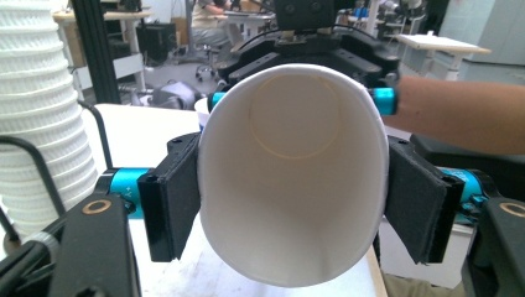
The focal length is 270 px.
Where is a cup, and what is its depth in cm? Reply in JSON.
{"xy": [294, 145], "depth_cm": 15.0}
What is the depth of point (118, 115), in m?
0.566
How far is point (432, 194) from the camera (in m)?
0.068
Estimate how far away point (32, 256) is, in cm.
5.9
